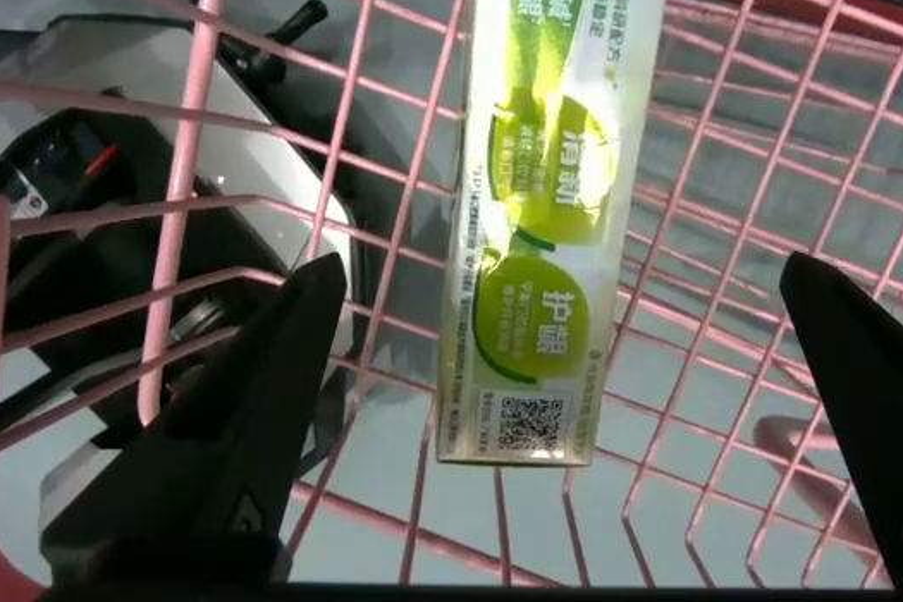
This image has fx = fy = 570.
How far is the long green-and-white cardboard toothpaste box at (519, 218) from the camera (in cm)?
14.7
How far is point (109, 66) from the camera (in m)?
0.560
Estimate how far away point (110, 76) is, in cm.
56.3
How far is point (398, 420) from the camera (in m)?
0.817
